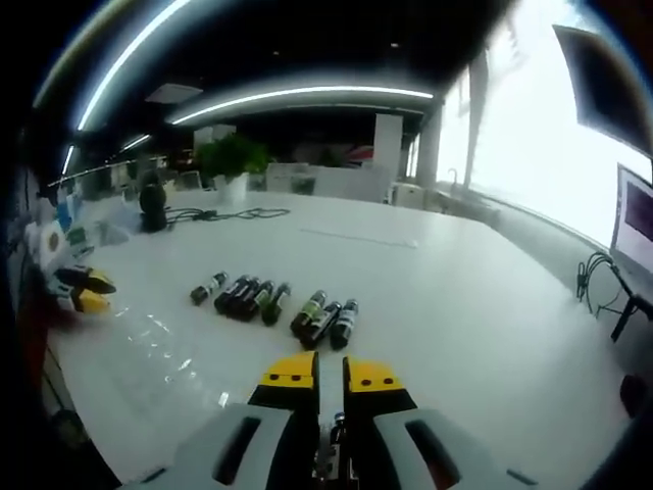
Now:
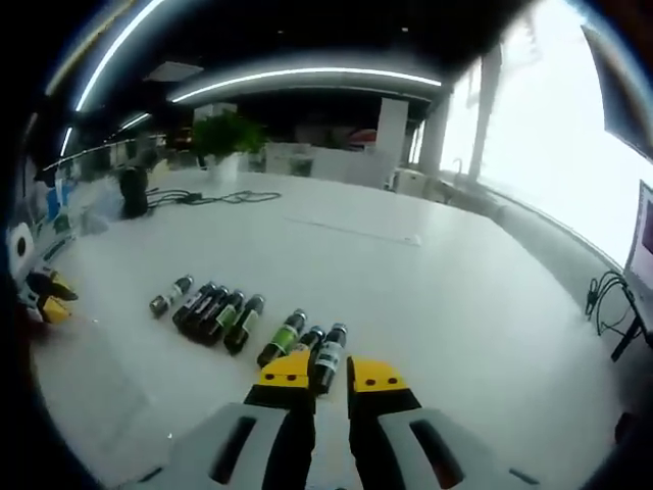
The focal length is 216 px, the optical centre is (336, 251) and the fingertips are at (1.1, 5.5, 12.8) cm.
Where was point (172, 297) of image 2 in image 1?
[211, 288]
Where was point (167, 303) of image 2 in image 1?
[207, 292]
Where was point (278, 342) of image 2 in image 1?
[307, 311]
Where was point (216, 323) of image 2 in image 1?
[254, 302]
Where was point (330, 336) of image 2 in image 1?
[346, 307]
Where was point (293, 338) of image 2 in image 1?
[317, 309]
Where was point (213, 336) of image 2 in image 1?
[252, 312]
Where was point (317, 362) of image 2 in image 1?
[338, 323]
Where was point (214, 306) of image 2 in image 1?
[251, 291]
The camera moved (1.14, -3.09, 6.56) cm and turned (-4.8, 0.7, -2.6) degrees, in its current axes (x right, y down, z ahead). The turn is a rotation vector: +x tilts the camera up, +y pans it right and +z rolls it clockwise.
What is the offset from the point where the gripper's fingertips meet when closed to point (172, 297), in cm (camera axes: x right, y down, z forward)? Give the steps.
In image 1: (211, 288)
Lens distortion: too large to triangulate
Depth by eye ~ 18.5 cm
Right of the camera ~ -18.3 cm
Down from the camera ~ 5.2 cm
From the fingertips = (right, down, depth) - fingertips = (-18.3, 5.2, 18.5) - (1.1, 5.5, 12.8) = (-19.4, -0.3, 5.7) cm
Is that point where the fingertips would close? no
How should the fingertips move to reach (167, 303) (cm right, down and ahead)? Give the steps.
In image 1: (207, 292)
Lens distortion: too large to triangulate
Depth by eye ~ 17.7 cm
Right of the camera ~ -18.5 cm
Down from the camera ~ 5.8 cm
From the fingertips = (right, down, depth) - fingertips = (-18.5, 5.8, 17.7) - (1.1, 5.5, 12.8) = (-19.6, 0.3, 4.9) cm
Is that point where the fingertips would close? no
